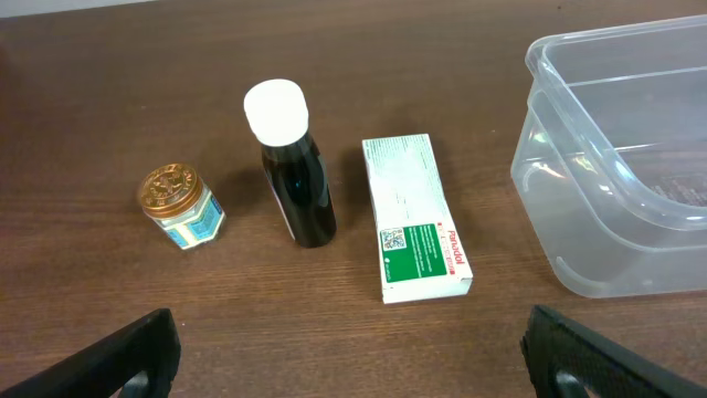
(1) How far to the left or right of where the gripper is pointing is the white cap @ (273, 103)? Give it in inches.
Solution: 1.5 in left.
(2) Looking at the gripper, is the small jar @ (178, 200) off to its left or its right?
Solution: Left.
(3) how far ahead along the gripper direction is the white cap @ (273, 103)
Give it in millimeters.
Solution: Around 106 mm.
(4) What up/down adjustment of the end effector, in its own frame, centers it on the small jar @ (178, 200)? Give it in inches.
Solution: 1.0 in down.
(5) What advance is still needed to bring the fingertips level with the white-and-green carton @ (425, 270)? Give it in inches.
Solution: Around 3.7 in.
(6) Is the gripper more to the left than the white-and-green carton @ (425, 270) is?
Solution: Yep.
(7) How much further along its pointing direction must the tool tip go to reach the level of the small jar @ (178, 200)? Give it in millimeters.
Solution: Around 129 mm.
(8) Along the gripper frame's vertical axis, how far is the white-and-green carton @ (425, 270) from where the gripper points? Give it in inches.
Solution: 2.0 in down.
